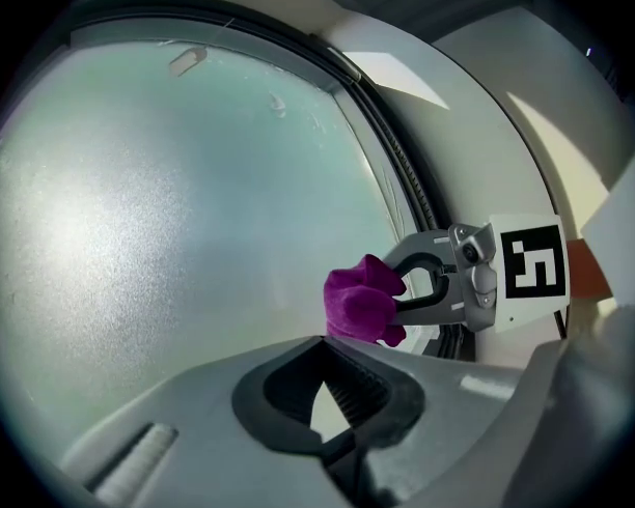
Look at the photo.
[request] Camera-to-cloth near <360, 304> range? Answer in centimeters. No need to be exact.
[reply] 13
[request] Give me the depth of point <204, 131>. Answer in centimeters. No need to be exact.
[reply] 12
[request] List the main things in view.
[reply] Gripper parts, a purple cloth, a frosted window-like pane, a black-and-white marker
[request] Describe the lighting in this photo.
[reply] Bright light with some sunlit patches and shadows
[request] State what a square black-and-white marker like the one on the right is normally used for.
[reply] Tracking position and orientation with a camera
